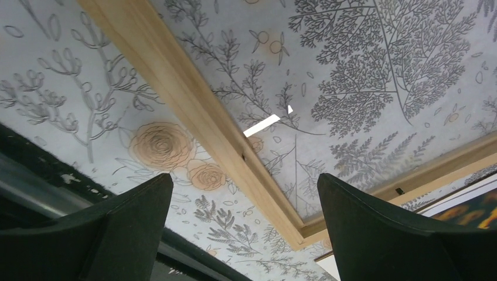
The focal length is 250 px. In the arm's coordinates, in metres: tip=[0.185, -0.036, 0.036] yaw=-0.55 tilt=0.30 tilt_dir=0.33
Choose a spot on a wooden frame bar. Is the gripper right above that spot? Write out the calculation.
Wooden frame bar: pixel (126, 19)
Where the gripper would land: (241, 157)
Error right in the image: about -0.047 m
Error up in the image: about 0.083 m
Image right, in the arm's axes = (cos(yaw), sin(yaw)) = (cos(-0.55), sin(-0.55)) = (0.853, -0.523)
Image up, in the arm's axes = (-sin(yaw), cos(yaw)) = (0.523, 0.853)
Move = error right * image right + error up * image up = -0.047 * (0.853, -0.523) + 0.083 * (0.523, 0.853) = (0.003, 0.095) m
New position = tip + move = (0.185, -0.036) + (0.003, 0.095) = (0.188, 0.059) m
Length of the move = sqrt(0.003^2 + 0.095^2) = 0.095 m
Lined up (within 0.02 m)? 0.095 >= 0.02, so no
